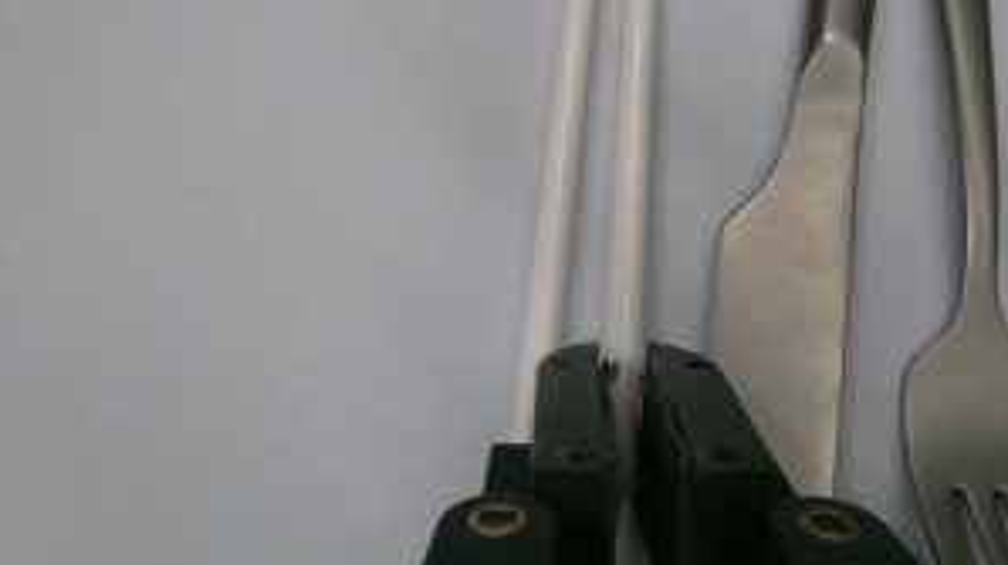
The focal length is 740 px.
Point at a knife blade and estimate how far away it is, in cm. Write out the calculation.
Location: (783, 238)
Opposite edges: (739, 210), (850, 220)
Apparent size = √((850 - 739)² + (220 - 210)²) = 111 px
Actual size ≈ 1.8 cm
Depth = focal length × actual size / apparent size = 740 × 1.8 / 111 = 12.0 cm
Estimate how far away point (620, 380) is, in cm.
9.8
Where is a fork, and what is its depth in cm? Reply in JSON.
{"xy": [999, 488], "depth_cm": 10.5}
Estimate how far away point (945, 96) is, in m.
0.122
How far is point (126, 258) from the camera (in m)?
0.124
